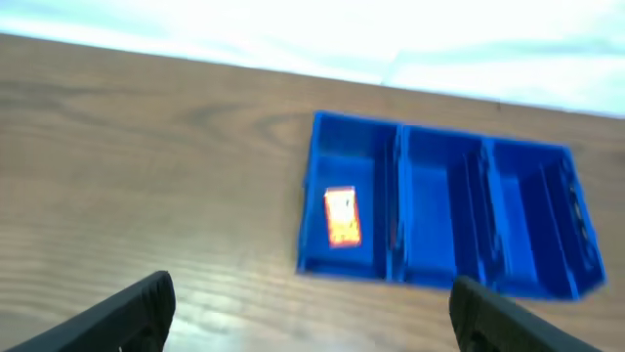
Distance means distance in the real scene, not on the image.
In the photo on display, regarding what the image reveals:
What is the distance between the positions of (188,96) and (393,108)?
29.0 cm

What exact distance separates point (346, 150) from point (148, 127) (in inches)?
9.91

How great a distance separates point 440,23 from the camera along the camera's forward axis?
0.36m

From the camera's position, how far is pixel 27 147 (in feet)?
1.20

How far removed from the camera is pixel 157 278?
0.302 feet

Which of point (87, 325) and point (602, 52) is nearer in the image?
point (87, 325)

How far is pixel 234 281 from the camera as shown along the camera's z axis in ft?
1.11

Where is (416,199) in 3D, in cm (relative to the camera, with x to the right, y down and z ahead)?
(14.3, 3.0, 40.7)

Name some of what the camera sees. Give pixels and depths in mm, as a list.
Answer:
- blue tray (399, 199): 312 mm

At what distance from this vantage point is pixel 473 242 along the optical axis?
0.35m

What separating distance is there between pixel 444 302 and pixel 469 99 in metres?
0.31

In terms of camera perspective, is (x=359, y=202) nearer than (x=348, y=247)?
No

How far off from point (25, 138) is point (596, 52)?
696 mm

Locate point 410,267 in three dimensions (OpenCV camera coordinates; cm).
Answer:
(12.1, 10.4, 36.4)

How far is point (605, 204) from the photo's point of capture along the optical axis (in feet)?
1.47

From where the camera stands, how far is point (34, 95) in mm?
395

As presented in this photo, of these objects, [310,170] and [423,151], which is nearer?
[310,170]

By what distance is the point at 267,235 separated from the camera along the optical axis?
363mm
